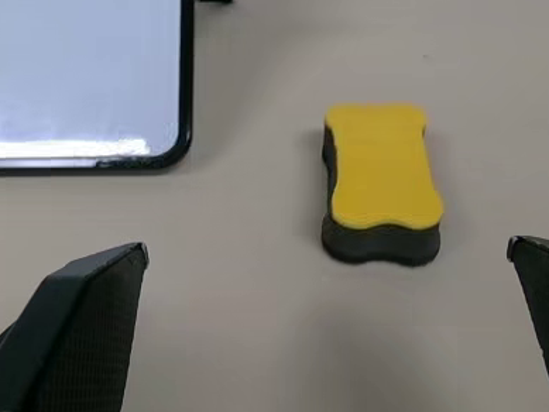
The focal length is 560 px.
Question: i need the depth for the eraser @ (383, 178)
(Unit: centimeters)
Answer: around 18.8cm

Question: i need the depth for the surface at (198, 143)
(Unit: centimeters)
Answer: around 22.9cm

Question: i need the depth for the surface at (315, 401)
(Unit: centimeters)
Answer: around 14.8cm

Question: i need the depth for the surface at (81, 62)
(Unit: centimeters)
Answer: around 21.2cm

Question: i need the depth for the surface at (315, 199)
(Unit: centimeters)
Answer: around 20.8cm

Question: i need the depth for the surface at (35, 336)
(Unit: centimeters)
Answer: around 6.6cm

